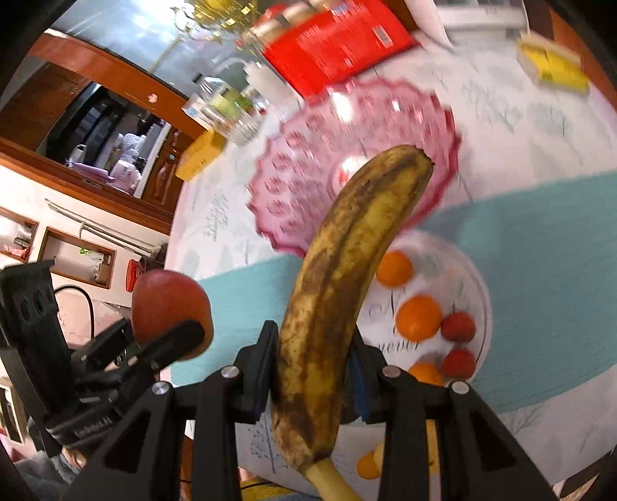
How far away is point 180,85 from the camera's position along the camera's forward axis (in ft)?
1.55

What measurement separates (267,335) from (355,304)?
0.04 metres

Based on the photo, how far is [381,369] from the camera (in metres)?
0.08

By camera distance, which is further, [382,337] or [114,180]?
[114,180]

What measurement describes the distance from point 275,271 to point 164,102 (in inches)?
26.43

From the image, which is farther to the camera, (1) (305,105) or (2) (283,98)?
(2) (283,98)

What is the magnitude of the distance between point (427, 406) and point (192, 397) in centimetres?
8.3

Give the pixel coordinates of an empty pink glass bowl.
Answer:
(308, 185)

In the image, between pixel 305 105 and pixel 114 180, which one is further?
pixel 114 180

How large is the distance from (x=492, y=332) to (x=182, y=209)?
2.392ft

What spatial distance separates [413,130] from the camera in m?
0.24

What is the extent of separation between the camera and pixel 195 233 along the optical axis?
1.665ft

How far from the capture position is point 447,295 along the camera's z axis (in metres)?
0.21

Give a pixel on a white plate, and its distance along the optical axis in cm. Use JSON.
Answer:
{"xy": [467, 278], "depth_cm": 20.1}

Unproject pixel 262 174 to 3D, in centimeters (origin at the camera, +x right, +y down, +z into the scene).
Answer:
(-6.8, -13.3, 32.1)

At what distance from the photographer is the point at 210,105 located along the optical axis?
478 millimetres

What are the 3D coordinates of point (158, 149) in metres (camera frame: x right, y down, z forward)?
(-1.048, -0.804, 1.248)

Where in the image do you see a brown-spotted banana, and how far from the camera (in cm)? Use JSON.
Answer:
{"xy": [347, 278], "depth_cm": 9.2}

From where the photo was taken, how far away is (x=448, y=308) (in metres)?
0.20

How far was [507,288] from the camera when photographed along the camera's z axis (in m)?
0.17
